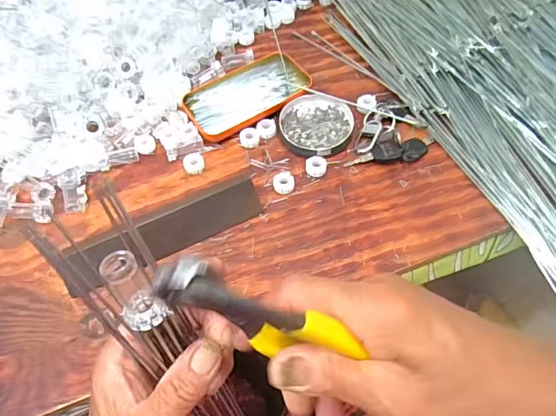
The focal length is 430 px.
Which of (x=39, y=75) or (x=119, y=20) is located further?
(x=119, y=20)

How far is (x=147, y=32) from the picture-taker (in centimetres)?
53.1

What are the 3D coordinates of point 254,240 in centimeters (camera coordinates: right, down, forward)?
(-2.3, 3.2, 42.4)

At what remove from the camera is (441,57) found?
0.51 metres

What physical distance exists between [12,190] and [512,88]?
0.54 meters

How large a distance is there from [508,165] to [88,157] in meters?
0.45

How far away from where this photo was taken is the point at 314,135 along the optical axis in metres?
0.48

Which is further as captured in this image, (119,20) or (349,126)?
(119,20)

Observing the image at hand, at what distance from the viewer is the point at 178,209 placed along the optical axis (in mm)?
418

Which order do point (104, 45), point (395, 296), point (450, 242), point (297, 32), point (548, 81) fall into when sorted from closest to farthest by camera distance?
point (395, 296)
point (450, 242)
point (548, 81)
point (104, 45)
point (297, 32)

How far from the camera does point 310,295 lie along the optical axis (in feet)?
0.68

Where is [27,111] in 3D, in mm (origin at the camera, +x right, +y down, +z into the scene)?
(-277, -107, 479)

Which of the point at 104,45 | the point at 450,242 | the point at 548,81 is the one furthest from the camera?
the point at 104,45

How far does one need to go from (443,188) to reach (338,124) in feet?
0.43

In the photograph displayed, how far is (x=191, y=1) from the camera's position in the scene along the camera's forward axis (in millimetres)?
549

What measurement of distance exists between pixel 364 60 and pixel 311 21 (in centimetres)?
10.5

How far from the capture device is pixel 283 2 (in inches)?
23.54

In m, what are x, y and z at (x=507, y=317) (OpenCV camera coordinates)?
(0.536, 0.255, 1.010)

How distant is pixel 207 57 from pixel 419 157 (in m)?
0.28

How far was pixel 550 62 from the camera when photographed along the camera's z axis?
466 mm

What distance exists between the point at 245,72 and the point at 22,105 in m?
0.25

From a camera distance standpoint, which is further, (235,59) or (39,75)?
(235,59)

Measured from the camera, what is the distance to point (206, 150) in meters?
0.48
